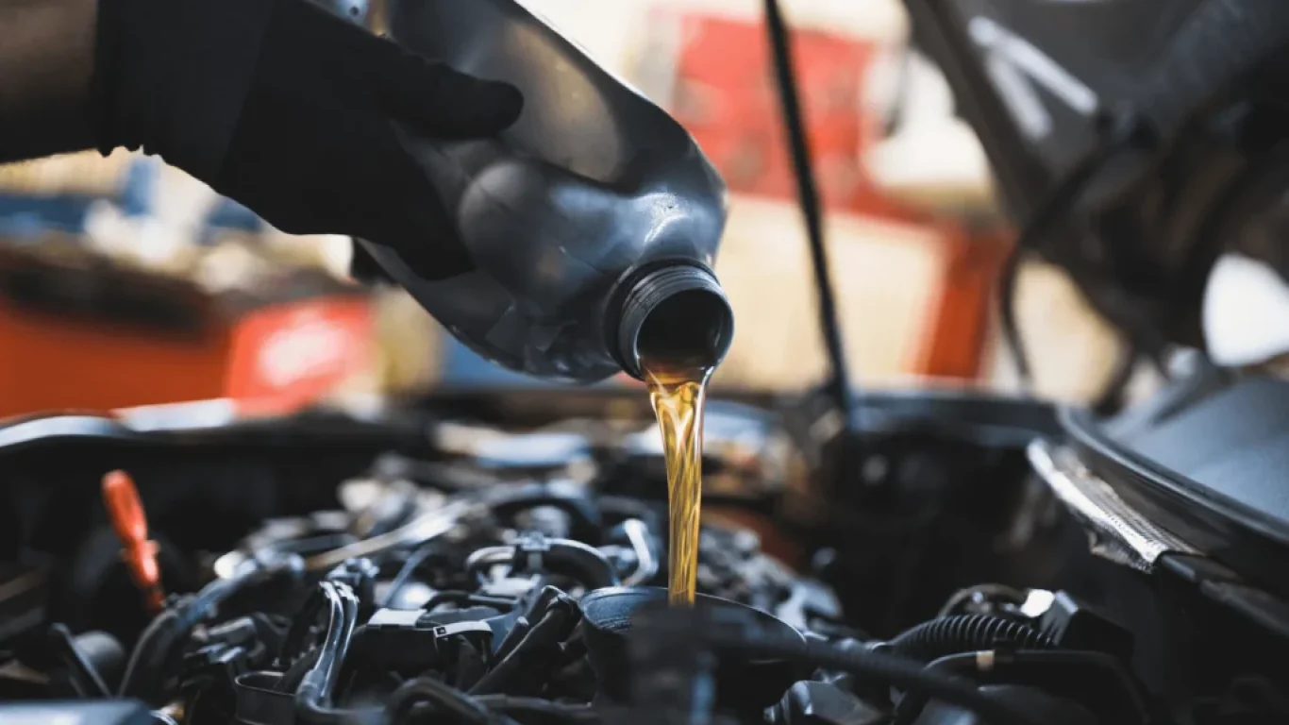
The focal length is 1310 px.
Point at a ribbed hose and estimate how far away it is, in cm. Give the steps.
Pixel: (967, 636)
Edges: (888, 643), (1049, 637)
Size in pixels = √((1049 - 888)² + (643 - 637)²) = 161 px
True size ≈ 7.5 cm
Distance = focal length · true size / size in pixels = 1310 · 7.5 / 161 = 61.0 cm
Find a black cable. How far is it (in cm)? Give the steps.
Pixel: (1052, 214)
Edges: (1003, 341), (1127, 113)
Size in pixels = √((1127 - 1003)² + (341 - 113)²) = 260 px
True size ≈ 21.0 cm
Distance = focal length · true size / size in pixels = 1310 · 21.0 / 260 = 105.8 cm
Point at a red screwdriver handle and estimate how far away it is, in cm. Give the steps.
Pixel: (134, 535)
Edges: (112, 471), (159, 611)
Size in pixels = √((159 - 112)² + (611 - 471)²) = 148 px
True size ≈ 8.4 cm
Distance = focal length · true size / size in pixels = 1310 · 8.4 / 148 = 74.4 cm
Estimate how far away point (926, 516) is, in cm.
109.1
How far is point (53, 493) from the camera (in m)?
0.851
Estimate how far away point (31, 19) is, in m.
0.603
